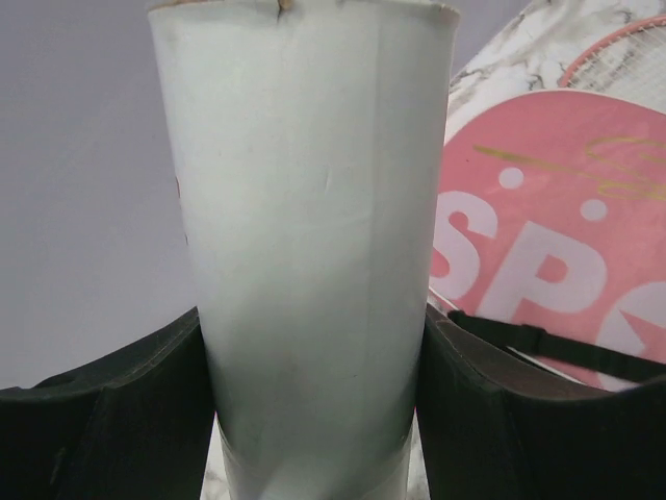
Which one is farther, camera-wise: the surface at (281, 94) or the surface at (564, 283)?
surface at (564, 283)
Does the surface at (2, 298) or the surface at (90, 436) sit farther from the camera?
surface at (2, 298)
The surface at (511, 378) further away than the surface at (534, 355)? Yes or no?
no
